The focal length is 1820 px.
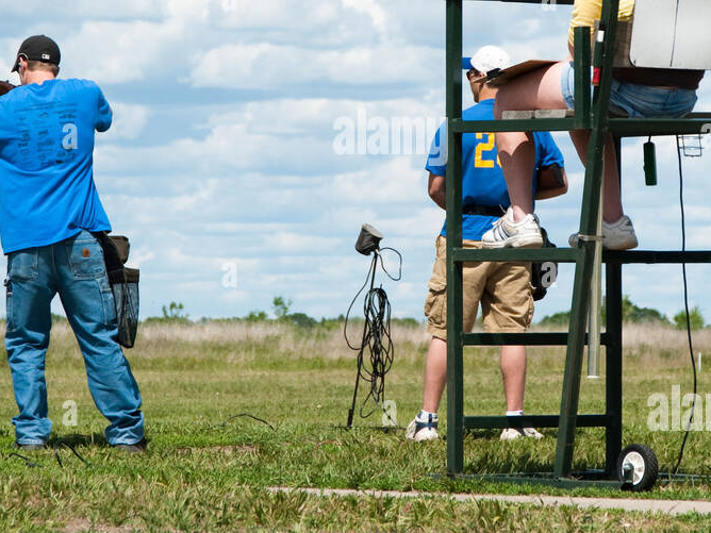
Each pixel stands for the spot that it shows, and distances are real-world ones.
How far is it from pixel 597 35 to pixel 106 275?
12.1ft

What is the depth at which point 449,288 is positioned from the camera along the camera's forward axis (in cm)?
901

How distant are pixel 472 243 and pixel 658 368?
1921 cm

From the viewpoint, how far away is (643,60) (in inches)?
316

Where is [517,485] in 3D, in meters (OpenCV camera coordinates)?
(0.77, 1.04, 8.66)

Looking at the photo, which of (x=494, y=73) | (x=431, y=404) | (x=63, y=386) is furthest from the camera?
(x=63, y=386)

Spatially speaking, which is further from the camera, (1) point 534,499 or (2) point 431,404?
(2) point 431,404

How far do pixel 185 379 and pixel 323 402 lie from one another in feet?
22.7

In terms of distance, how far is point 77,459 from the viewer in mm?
9961

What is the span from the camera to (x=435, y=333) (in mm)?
11326

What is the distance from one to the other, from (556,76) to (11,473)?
325 cm

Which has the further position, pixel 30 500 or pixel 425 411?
pixel 425 411

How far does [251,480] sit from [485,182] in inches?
125

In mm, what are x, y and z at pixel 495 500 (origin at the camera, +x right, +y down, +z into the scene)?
(596, 995, 7787)

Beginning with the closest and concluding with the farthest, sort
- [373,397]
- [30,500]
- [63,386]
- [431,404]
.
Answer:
[30,500]
[431,404]
[373,397]
[63,386]

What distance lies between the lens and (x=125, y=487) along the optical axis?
8173 millimetres

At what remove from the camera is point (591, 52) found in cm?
811

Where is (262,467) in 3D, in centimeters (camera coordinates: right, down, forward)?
(-49, 105, 957)

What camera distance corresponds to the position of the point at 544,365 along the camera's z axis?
2843 cm

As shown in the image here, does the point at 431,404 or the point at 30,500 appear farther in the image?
the point at 431,404

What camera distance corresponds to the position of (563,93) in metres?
8.47

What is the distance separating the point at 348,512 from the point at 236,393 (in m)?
12.7

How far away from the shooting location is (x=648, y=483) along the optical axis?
8339 millimetres
